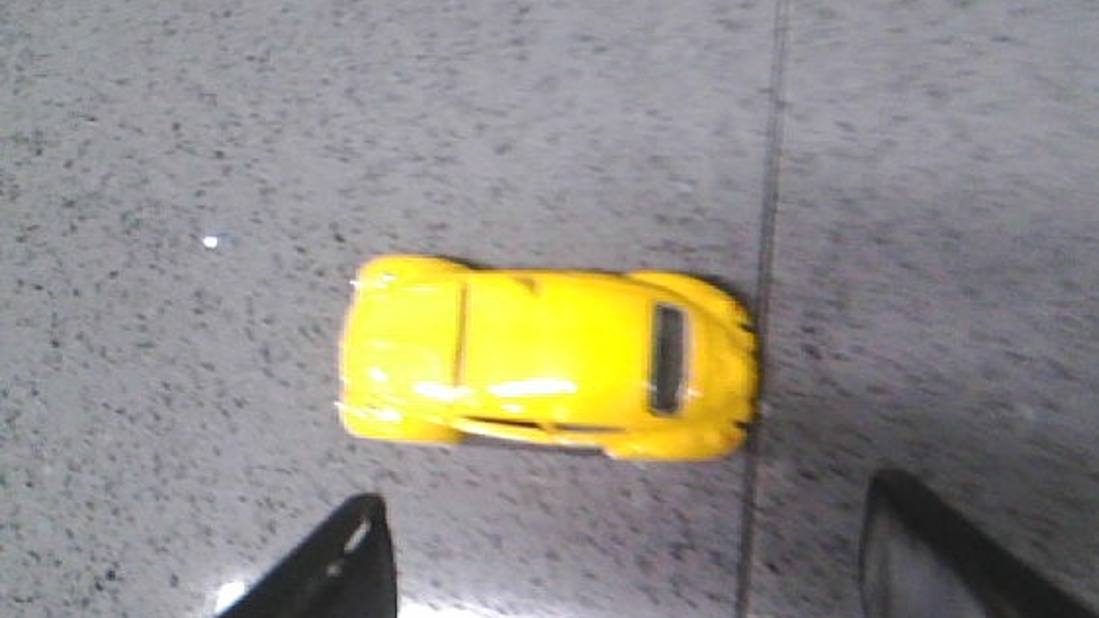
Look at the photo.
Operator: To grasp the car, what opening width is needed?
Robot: around 41 mm
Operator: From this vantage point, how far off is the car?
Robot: around 221 mm
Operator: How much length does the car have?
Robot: around 105 mm
